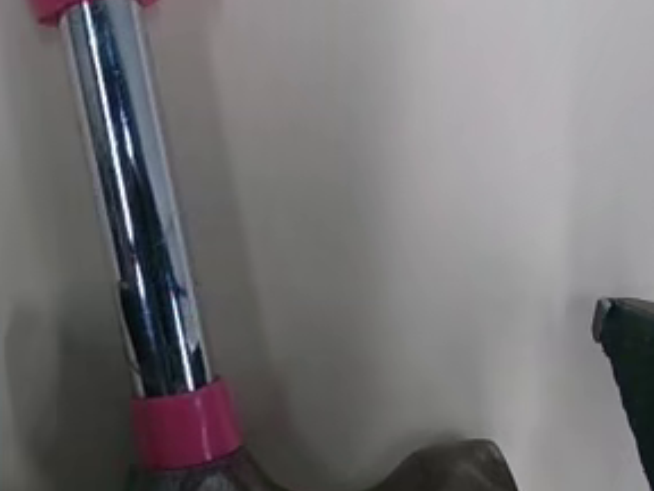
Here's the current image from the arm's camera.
<question>how far away is the hammer at x=141, y=267 from the camera in this shot
Roughly is fine. Say it as you would aloud.</question>
<answer>Ten centimetres</answer>
<question>Estimate the distance that separates point x=314, y=123 and the hammer at x=141, y=267. Roughly is fine. Say it as you would aloud.</question>
<answer>Three centimetres</answer>
<question>Give an estimate of the distance between point x=48, y=180 and point x=412, y=146. Roughly is fine. Say it as you would aloud.</question>
<answer>Four centimetres</answer>
<question>What depth would a depth sensor at the camera report for point x=514, y=453? Roughly is fine. Say it as you would aloud.</question>
<answer>Eleven centimetres</answer>
<question>Is point x=412, y=146 nearer than 20 centimetres to the camera or not?</question>
<answer>Yes</answer>
<question>How much distance separates the camera from point x=10, y=260? Roughly is fine. Say it as you would aloud.</question>
<answer>Ten centimetres</answer>
